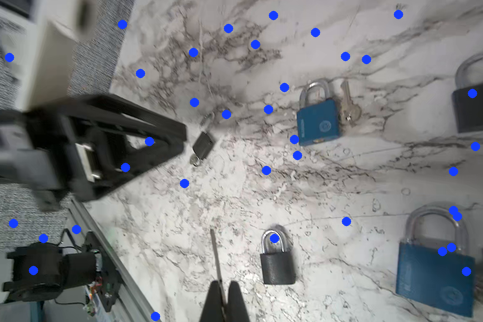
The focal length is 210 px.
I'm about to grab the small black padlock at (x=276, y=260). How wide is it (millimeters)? 33 millimetres
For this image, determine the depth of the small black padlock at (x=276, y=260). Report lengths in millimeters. 207 millimetres
